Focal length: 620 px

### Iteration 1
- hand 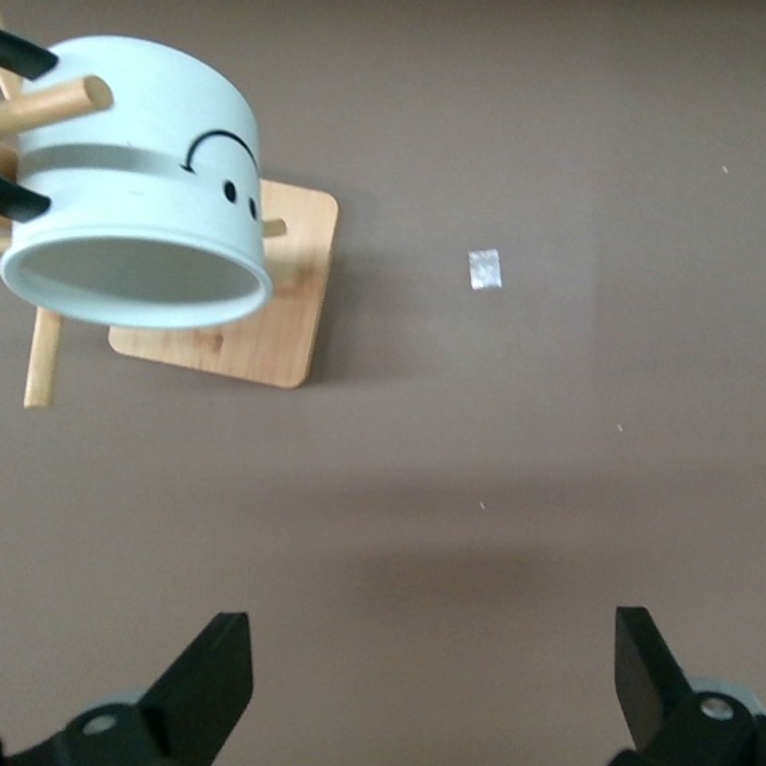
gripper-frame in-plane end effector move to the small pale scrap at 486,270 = 0.018 metres to the right, then 0.130 metres up

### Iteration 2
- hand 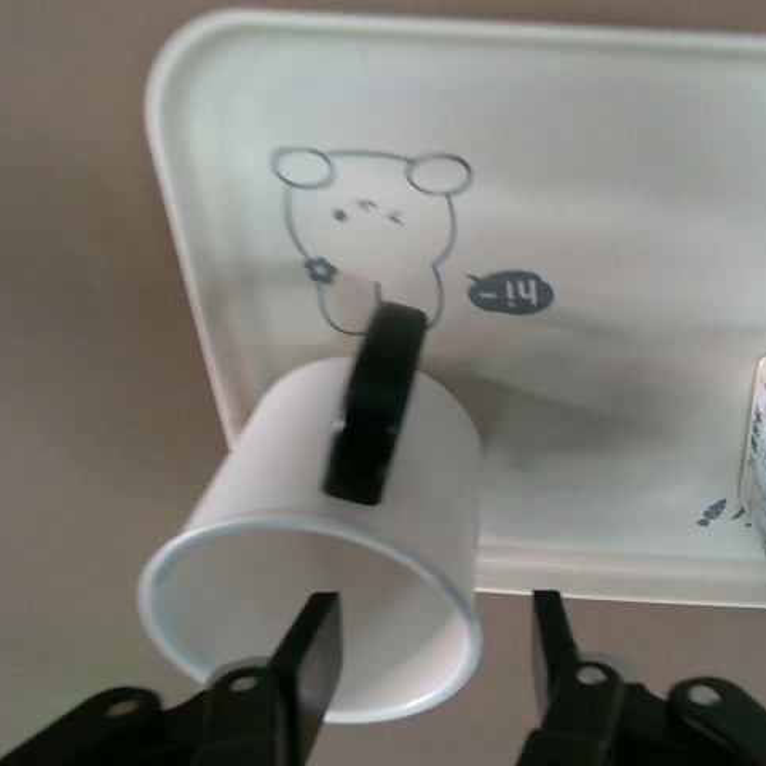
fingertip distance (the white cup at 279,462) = 0.061 metres
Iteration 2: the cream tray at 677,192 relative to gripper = 0.070 metres to the right, then 0.119 metres up, then 0.030 metres forward
